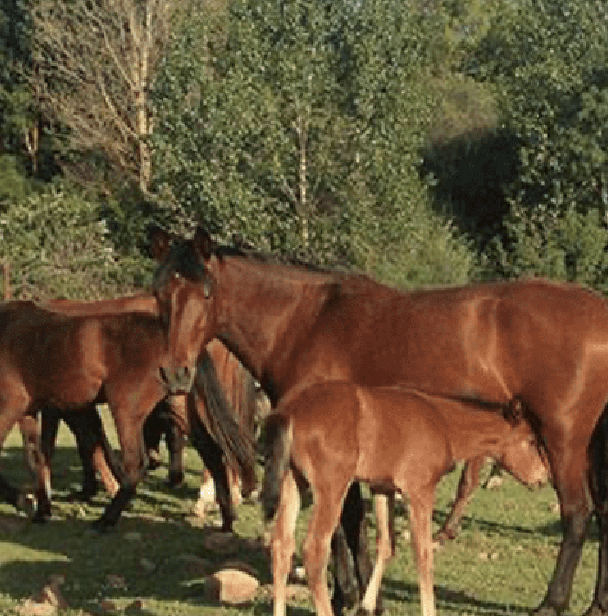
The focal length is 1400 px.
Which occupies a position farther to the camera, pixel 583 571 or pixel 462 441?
pixel 583 571

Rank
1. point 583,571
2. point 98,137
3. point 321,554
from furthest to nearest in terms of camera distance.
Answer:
point 98,137, point 583,571, point 321,554

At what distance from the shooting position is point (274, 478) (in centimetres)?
745

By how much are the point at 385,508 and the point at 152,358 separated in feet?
14.2

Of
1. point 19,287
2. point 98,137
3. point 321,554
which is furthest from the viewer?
point 98,137

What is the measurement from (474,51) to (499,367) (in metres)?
51.1

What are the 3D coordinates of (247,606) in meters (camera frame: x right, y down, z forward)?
(-0.36, 1.87, 8.74)

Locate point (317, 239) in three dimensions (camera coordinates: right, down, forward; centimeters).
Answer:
(32, -168, 3422)

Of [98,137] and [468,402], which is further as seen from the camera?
[98,137]

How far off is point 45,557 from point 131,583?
4.10ft

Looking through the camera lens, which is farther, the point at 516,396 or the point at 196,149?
the point at 196,149

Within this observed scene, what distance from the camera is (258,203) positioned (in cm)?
3442

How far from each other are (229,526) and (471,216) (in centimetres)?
3110

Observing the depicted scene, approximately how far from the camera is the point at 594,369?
878 centimetres

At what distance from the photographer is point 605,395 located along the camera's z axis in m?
8.84

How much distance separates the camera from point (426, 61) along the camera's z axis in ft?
145

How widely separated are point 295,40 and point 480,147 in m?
8.89

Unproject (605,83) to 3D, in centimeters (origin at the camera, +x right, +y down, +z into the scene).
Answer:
(776, -578, 3587)

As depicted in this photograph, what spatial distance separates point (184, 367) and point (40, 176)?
138 ft

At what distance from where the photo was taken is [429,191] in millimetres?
40625

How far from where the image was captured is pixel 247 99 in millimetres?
34448

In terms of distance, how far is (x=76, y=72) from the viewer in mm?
44590

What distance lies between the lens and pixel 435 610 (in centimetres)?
817
